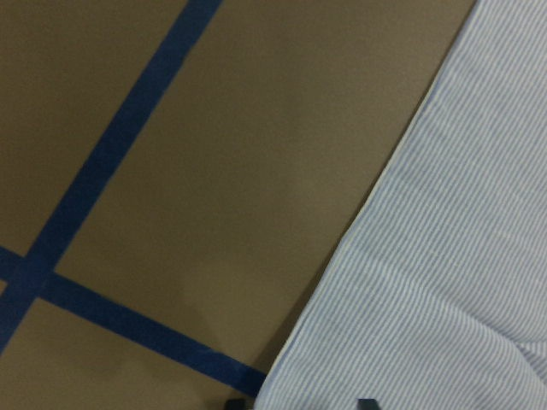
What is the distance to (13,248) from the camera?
13.7 centimetres

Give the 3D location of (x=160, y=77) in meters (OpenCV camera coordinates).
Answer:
(-0.041, -0.047, 0.145)

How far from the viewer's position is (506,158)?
180mm

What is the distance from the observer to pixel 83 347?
0.14 metres

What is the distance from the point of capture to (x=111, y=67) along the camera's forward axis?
14.1cm

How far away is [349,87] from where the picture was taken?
0.531 feet

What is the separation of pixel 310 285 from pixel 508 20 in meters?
0.15

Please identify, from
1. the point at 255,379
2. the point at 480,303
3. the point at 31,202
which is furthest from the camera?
the point at 480,303

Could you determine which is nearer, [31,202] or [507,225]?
[31,202]

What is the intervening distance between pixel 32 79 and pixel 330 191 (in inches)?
4.53

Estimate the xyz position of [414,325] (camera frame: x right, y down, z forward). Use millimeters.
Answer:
(61, 51, 172)

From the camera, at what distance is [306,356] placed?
0.535 ft

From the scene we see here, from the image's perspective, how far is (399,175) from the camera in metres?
0.17

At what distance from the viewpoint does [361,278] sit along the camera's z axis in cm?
16.6

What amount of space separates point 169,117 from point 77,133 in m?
0.03

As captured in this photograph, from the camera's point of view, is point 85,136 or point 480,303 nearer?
point 85,136

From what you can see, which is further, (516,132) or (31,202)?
(516,132)

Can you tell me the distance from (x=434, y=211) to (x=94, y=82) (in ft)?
0.47

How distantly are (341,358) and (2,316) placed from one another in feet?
0.42

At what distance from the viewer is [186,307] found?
15.2cm

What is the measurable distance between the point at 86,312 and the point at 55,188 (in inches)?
1.80

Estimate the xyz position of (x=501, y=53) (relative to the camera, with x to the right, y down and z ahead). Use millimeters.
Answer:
(102, -69, 177)

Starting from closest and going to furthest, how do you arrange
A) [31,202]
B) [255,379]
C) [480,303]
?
[31,202] < [255,379] < [480,303]
